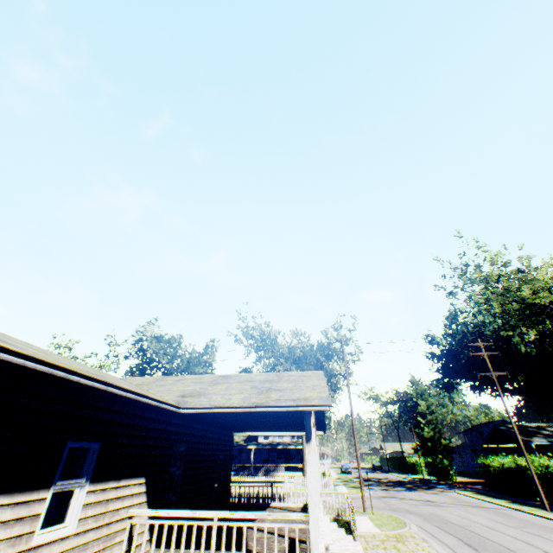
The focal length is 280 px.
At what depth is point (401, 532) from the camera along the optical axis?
13.7 meters

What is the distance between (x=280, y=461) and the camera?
4612 centimetres

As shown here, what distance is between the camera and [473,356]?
63312 millimetres

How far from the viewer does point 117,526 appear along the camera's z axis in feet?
22.8

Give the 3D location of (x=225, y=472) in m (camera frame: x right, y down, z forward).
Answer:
(-2.76, 10.70, 15.12)

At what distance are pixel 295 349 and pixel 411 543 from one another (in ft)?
87.3

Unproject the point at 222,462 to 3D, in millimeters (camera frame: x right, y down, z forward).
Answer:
(-2863, 9870, 14656)

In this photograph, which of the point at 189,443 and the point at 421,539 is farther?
the point at 421,539

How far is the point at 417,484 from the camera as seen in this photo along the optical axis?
3597 cm

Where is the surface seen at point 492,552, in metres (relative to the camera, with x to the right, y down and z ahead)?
(8.58, 10.98, 11.00)

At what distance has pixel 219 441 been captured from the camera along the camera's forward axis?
47.7ft

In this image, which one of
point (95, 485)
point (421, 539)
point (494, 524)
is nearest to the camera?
point (95, 485)

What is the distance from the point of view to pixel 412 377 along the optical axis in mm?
63219

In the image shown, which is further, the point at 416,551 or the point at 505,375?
the point at 505,375

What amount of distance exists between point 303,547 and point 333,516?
10661mm

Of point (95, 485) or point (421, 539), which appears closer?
point (95, 485)

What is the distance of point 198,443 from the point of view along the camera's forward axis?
11.9 meters

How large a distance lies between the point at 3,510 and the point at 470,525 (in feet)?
68.9

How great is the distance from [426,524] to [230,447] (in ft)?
39.1

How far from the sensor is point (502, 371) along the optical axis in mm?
59969

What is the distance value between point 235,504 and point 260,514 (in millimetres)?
10543

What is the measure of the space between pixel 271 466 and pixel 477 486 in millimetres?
26539

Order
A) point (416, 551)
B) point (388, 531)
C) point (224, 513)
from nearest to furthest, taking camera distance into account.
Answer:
point (224, 513), point (416, 551), point (388, 531)
